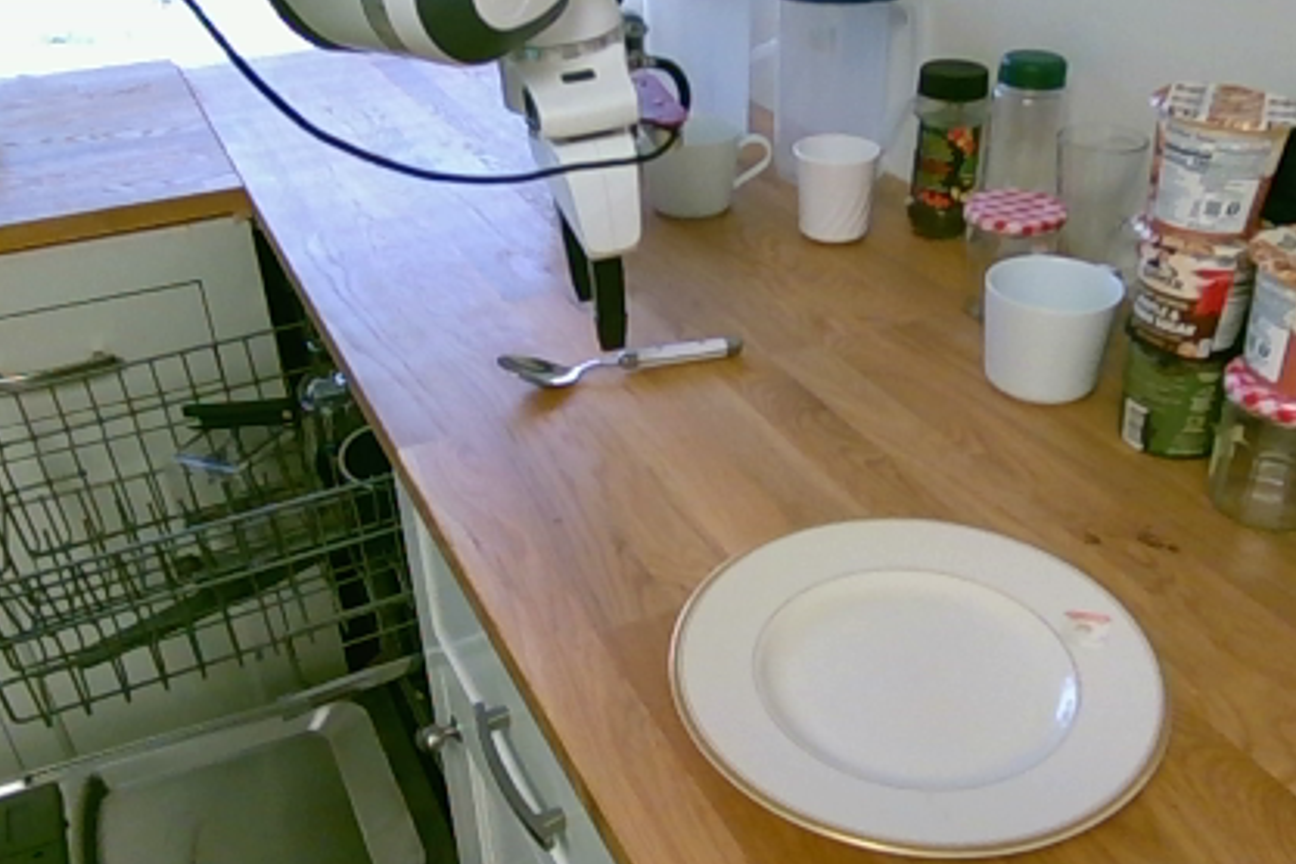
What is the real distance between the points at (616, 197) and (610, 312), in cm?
11.2
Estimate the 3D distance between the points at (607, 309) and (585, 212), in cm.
10.4
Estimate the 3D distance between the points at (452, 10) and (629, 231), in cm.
17.4
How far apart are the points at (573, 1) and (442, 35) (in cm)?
10.7
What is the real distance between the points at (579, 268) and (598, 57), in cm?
19.9
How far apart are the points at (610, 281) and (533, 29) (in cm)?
18.7
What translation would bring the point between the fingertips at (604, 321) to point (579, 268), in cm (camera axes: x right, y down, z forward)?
-2.1, -4.3, 1.4
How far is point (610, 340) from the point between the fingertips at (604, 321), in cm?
5.0
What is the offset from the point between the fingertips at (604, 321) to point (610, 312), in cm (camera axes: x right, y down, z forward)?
1.1, 0.1, -6.2
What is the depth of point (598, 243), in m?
0.772
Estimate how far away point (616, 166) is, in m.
0.754
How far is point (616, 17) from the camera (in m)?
0.775
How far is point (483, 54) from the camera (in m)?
0.691
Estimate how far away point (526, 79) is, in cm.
75.8
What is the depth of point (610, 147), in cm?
75.3
